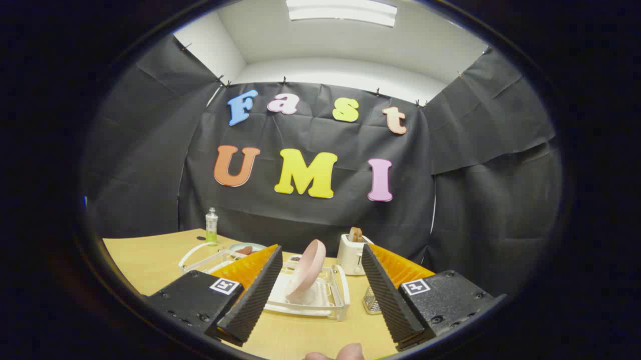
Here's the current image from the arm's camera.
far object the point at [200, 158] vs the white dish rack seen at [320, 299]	The point at [200, 158]
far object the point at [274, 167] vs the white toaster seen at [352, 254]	The point at [274, 167]
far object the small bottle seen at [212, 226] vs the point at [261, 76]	The point at [261, 76]
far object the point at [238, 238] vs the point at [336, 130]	The point at [336, 130]
